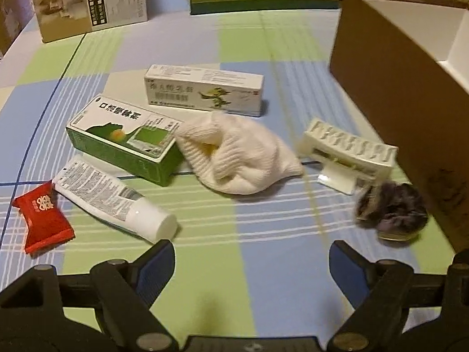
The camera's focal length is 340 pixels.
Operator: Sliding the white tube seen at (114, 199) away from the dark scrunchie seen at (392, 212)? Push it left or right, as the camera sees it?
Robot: Left
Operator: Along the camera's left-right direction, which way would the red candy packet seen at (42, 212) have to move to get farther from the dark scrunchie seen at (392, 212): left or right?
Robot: Left
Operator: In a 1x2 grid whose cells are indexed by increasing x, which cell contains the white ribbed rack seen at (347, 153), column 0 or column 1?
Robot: Column 1
